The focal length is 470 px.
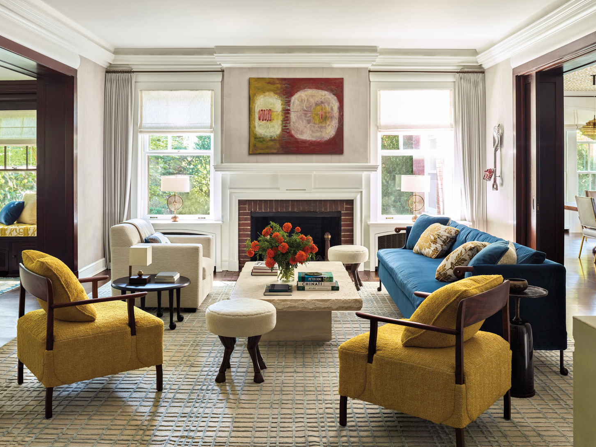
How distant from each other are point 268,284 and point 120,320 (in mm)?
1320

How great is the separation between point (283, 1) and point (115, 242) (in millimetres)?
2876

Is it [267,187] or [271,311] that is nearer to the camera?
[271,311]

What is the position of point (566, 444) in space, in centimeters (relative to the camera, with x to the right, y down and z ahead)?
(130, 106, 229)

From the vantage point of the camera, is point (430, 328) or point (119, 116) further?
point (119, 116)

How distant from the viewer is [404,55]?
6469 mm

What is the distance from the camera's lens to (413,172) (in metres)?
6.90

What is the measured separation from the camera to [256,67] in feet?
21.0

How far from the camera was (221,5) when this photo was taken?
4752mm

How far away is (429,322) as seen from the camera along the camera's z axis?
7.42 feet

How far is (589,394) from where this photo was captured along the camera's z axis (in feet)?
5.23

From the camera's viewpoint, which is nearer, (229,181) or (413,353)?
(413,353)

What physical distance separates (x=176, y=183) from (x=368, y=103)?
283cm

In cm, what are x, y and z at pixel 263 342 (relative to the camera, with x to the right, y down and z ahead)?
(-27, 93, 372)

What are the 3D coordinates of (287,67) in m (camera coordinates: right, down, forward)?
(-0.14, -2.12, 6.42)

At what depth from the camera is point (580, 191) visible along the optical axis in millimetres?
10491

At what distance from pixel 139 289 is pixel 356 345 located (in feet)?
7.15

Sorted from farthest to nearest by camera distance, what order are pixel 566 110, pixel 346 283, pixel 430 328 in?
pixel 566 110
pixel 346 283
pixel 430 328

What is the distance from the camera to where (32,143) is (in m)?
6.93

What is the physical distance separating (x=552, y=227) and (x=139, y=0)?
203 inches

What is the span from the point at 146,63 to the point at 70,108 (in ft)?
4.66

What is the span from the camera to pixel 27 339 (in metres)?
2.70

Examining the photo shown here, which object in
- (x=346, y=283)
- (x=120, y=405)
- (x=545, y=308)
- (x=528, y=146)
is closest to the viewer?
(x=120, y=405)
